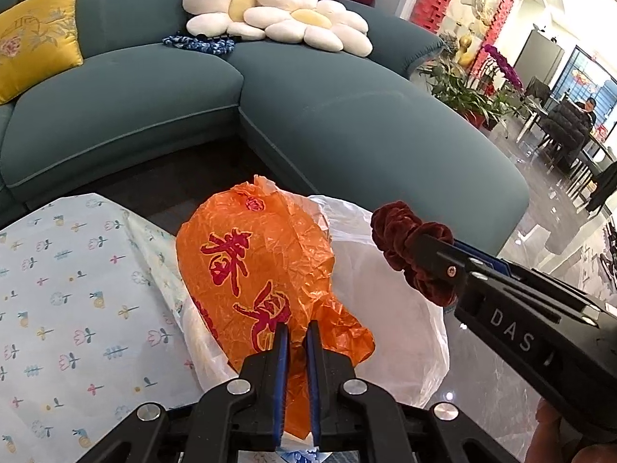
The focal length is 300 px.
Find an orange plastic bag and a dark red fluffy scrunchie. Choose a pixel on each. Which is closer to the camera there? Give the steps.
Orange plastic bag: at (254, 256), depth ~ 13.2 cm
Dark red fluffy scrunchie: at (395, 224), depth ~ 17.6 cm
Comparison: 13.2 < 17.6
Answer: orange plastic bag
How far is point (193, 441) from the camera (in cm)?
5.3
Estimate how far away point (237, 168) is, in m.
1.04
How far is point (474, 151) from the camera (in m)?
0.68
